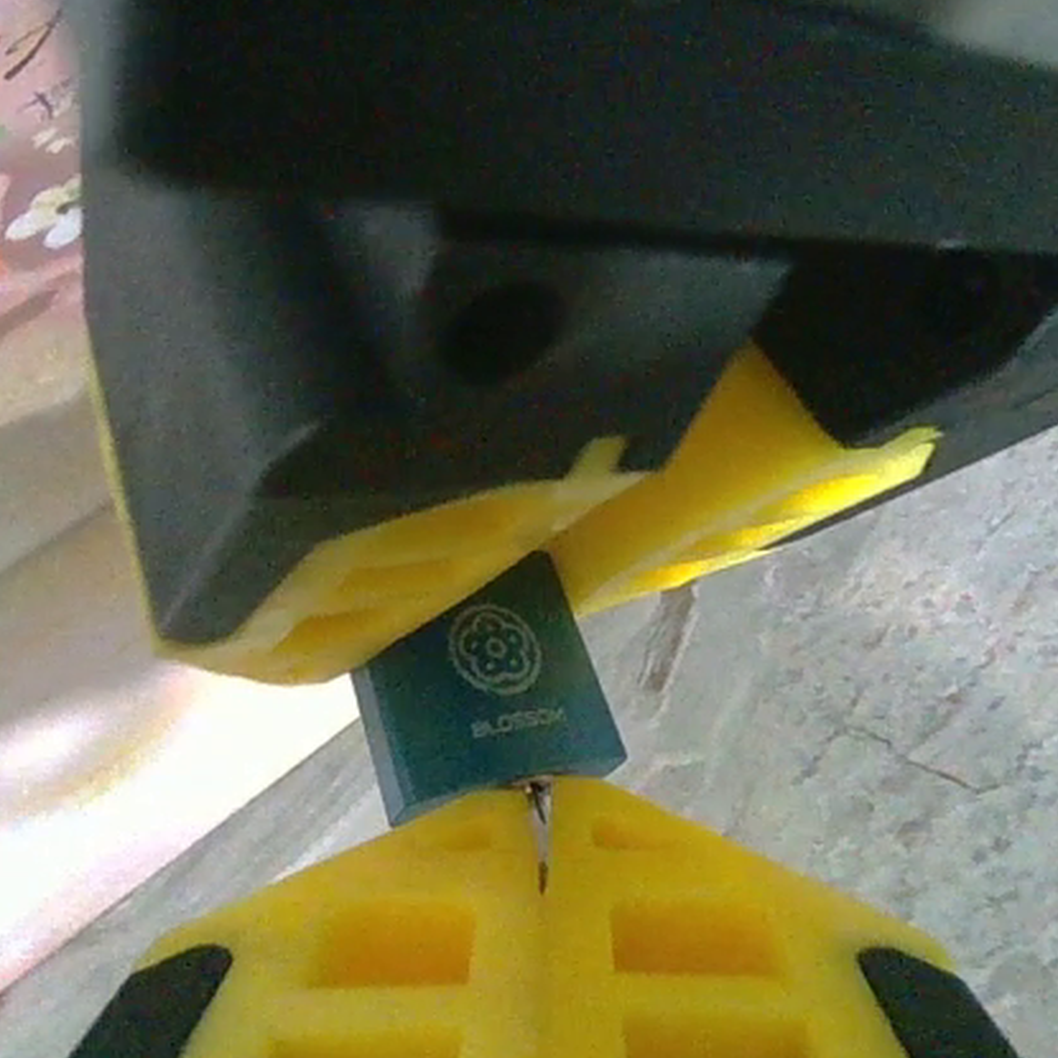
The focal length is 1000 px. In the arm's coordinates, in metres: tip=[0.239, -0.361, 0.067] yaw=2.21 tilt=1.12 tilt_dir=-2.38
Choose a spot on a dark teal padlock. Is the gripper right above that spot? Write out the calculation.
Dark teal padlock: pixel (480, 699)
Going straight down, the gripper lands at: (544, 847)
Error right in the picture ≈ -0.003 m
Error up in the picture ≈ 0.010 m
Picture right, in the arm's axes = (cos(yaw), sin(yaw)) = (cos(2.21), sin(2.21)) = (-0.597, 0.803)
Picture up, in the arm's axes = (-sin(yaw), cos(yaw)) = (-0.803, -0.597)
Move = error right * picture right + error up * picture up = -0.003 * (-0.597, 0.803) + 0.010 * (-0.803, -0.597) = (-0.006, -0.008) m
New position = tip + move = (0.239, -0.361) + (-0.006, -0.008) = (0.233, -0.369) m
Length of the move = sqrt((-0.006)^2 + (-0.008)^2) = 0.010 m
Lined up (within 0.02 m)? 0.010 < 0.02, so yes
